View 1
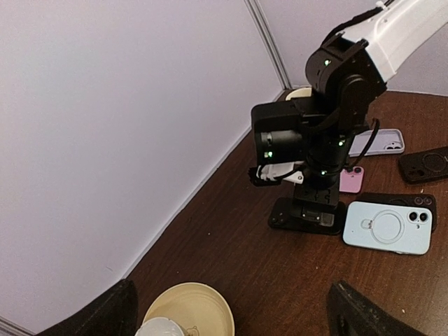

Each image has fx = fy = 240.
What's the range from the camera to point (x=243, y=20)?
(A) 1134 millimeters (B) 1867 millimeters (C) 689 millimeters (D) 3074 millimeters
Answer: C
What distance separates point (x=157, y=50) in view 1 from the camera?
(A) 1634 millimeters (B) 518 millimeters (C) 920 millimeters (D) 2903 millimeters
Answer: B
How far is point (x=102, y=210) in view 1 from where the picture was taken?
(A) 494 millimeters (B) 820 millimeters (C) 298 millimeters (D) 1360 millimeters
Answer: A
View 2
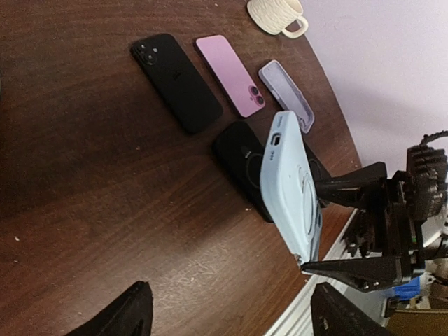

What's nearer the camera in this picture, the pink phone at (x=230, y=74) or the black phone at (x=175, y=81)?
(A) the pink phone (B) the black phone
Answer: B
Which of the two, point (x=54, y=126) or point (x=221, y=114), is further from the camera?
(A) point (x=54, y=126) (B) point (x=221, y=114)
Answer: B
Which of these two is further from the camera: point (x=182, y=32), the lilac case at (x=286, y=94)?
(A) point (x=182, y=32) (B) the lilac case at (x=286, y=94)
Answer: B
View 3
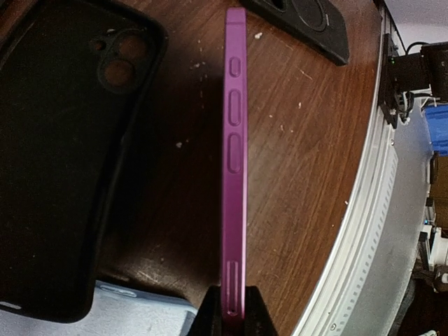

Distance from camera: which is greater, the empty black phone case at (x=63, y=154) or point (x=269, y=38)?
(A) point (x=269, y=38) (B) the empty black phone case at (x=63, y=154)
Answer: A
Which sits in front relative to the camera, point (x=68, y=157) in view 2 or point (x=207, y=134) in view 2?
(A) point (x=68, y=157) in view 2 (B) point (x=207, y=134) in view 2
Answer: A
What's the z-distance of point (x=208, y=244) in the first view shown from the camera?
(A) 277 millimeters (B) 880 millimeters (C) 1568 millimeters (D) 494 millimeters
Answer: D
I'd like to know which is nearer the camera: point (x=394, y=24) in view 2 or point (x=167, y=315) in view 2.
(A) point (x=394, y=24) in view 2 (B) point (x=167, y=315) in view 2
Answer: B
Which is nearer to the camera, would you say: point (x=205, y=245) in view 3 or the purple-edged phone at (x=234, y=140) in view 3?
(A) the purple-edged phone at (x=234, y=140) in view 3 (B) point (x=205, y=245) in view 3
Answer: A
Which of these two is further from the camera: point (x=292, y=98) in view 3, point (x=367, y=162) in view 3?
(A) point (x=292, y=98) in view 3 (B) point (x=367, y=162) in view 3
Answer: B
